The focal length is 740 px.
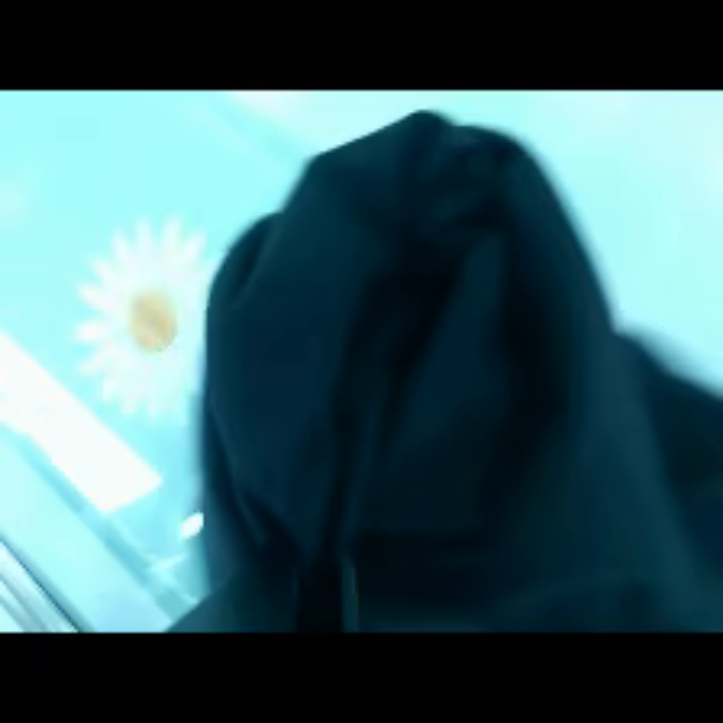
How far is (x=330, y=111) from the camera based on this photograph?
1.364ft

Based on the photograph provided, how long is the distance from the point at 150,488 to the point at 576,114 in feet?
1.066

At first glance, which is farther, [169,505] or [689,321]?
[169,505]

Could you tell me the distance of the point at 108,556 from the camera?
1.618ft

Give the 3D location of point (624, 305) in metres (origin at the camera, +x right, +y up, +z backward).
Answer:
(0.142, 0.044, -0.339)

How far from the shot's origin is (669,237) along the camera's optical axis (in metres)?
0.331

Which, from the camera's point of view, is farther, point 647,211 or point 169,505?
point 169,505

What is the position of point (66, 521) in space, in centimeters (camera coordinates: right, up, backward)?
(-16.9, -8.2, -50.6)

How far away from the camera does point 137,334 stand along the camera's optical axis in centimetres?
47.7

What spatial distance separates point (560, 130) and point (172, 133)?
0.243 m

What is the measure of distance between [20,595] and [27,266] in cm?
23.2

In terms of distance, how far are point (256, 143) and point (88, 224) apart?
5.29 inches

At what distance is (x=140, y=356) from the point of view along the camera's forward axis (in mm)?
476

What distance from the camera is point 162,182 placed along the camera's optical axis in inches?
18.59

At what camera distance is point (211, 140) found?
458mm

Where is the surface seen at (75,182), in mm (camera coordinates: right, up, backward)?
(-162, 150, -505)

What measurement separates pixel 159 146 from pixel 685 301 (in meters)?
0.324

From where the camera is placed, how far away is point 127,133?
1.599 feet

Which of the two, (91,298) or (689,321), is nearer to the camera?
(689,321)

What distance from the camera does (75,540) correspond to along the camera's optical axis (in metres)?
0.505

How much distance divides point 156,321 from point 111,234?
0.233 ft
